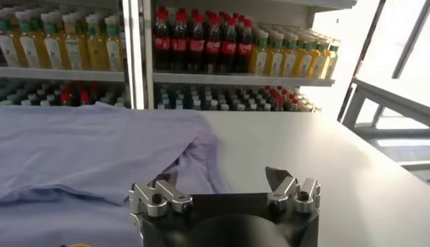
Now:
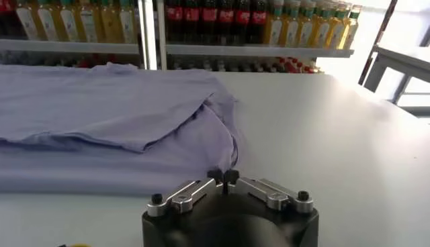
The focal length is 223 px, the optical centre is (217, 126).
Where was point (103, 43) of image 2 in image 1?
[88, 71]
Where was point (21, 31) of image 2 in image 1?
[2, 57]
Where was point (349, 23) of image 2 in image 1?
[329, 55]
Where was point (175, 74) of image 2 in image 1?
[162, 114]
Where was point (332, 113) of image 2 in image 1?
[317, 157]
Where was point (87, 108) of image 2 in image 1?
[63, 157]
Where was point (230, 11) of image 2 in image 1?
[217, 42]
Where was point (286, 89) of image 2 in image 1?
[272, 129]
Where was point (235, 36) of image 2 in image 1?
[222, 65]
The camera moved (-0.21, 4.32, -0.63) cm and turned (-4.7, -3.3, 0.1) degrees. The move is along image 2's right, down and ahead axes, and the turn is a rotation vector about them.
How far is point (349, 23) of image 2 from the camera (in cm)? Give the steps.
Same point in image 1: (329, 55)
Lens distortion: small
Without the rotation = (329, 55) rotated by (4.7, 3.3, -0.1) degrees = (349, 31)
Shift in y = 31 - 23 = 8 px, too small to triangulate
Estimated depth: about 99.2 cm
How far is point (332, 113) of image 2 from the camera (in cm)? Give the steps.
Same point in image 1: (317, 157)
Lens distortion: small
Without the rotation = (317, 157) rotated by (4.7, 3.3, -0.1) degrees = (332, 139)
Shift in y = 139 - 113 = 26 px
Pixels from centre = 139 - 126 = 13 px
Depth = (focal length * move down - pixels from centre * move ahead) / shift = (223 * 4.32 - 13 * (-0.63)) / 26 = (963.36 - (-8.19)) / 26 = 971.55 / 26 = 37.4 cm
